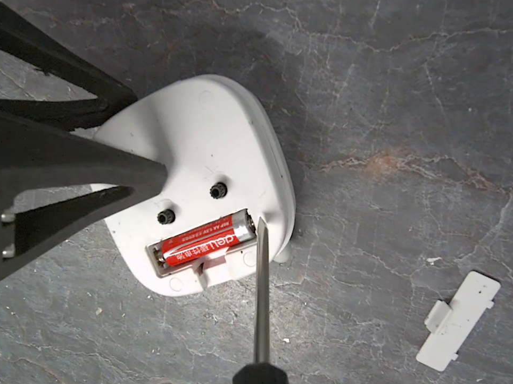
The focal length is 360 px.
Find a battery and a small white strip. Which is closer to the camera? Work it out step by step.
Battery: at (232, 229), depth ≈ 17.4 cm
Small white strip: at (452, 320), depth ≈ 19.4 cm
Depths: 17.4 < 19.4
Answer: battery
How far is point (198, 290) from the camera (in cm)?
18.7
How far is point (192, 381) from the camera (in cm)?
24.6
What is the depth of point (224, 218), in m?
0.174
